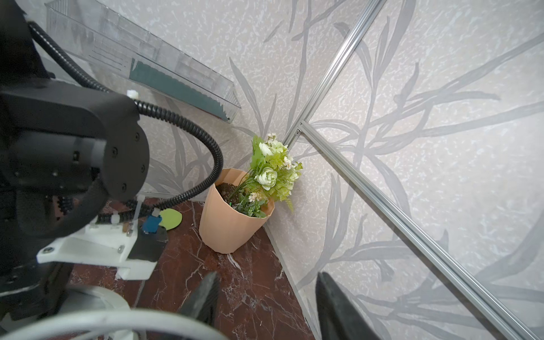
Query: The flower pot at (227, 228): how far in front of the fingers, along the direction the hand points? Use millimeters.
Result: 330 millimeters
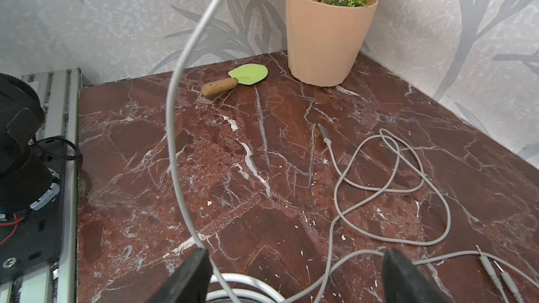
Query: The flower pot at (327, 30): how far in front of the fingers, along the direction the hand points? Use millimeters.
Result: 439 millimeters
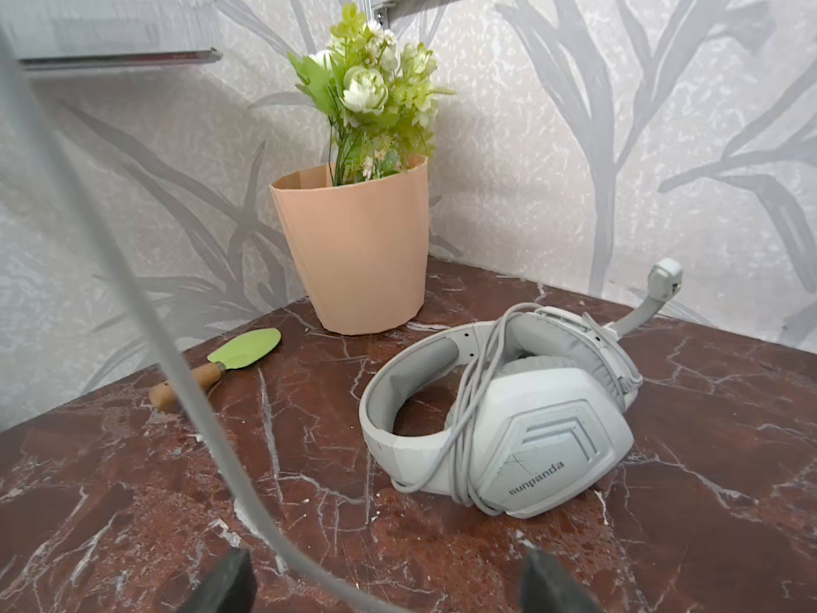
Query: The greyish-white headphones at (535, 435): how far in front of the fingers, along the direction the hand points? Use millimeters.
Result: 137 millimeters
